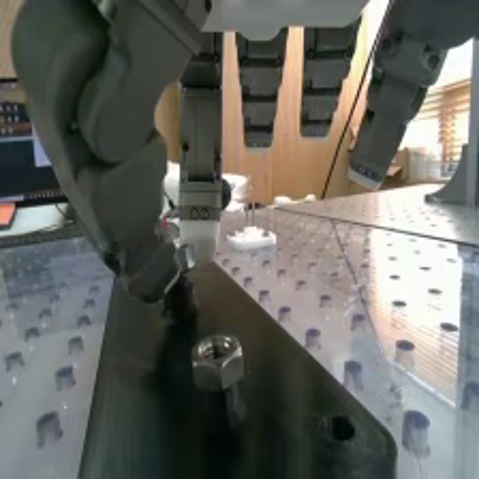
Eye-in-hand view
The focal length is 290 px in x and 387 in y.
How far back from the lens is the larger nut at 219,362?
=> 71 millimeters
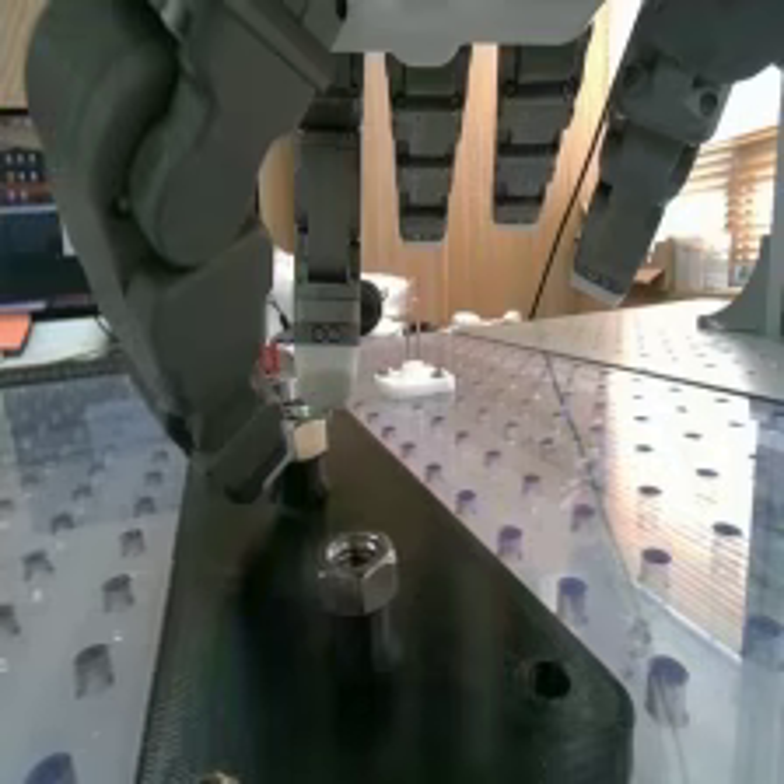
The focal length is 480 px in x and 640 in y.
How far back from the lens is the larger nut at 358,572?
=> 75 millimeters
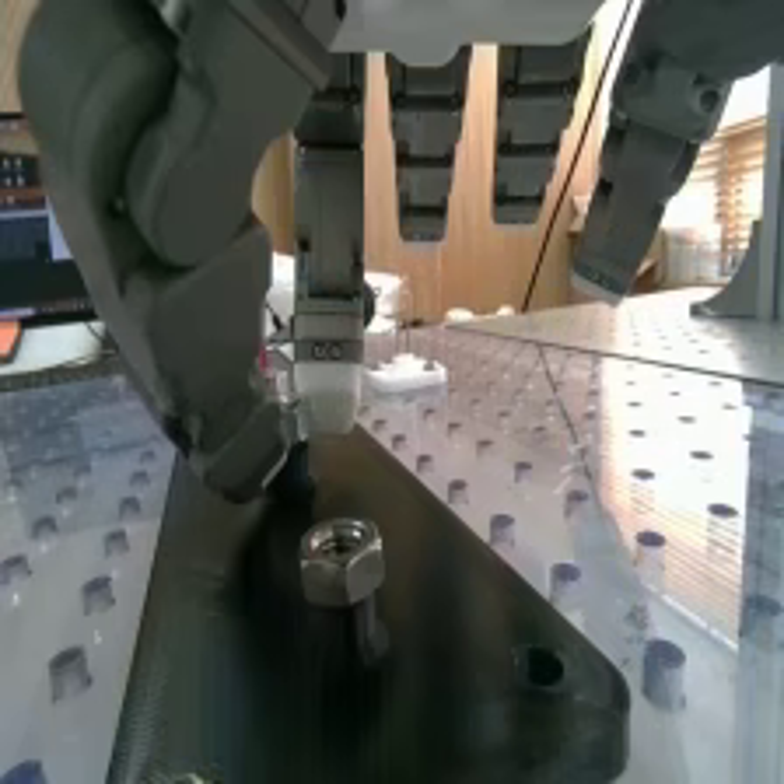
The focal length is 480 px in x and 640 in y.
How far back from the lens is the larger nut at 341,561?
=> 71 millimeters
